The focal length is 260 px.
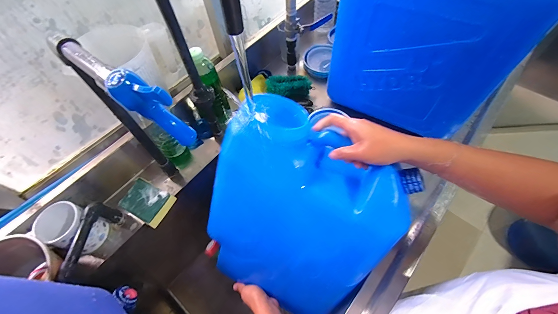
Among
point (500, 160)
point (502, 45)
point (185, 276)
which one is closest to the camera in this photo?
point (500, 160)

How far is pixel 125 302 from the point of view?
17.12 inches

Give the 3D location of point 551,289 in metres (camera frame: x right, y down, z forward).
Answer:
(0.219, 0.107, 0.206)

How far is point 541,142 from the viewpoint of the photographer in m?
1.648

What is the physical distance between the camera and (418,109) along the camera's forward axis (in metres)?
0.549

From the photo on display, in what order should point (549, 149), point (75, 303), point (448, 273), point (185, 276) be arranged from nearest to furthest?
point (75, 303), point (185, 276), point (448, 273), point (549, 149)

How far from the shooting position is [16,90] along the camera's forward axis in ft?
1.578

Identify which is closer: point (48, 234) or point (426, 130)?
point (48, 234)

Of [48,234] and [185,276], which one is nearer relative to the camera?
[48,234]

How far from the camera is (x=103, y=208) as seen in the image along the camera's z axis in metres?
0.523

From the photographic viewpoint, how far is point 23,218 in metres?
0.477

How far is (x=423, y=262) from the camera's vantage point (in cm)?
146.1

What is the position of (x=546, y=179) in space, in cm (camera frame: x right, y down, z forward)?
(33.8, 2.9, 32.4)

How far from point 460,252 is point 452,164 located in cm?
138.0

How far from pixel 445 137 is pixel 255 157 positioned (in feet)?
1.536

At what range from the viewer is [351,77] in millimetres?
570

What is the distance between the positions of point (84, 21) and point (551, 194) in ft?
2.639

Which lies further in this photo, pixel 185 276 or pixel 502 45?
pixel 185 276

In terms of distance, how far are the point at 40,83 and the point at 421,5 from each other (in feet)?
2.298

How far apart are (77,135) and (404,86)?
74.8 cm

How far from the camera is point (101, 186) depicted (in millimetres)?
602

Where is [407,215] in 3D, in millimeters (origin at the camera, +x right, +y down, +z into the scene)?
(196, 89, 392)

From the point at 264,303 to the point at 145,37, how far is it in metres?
0.581
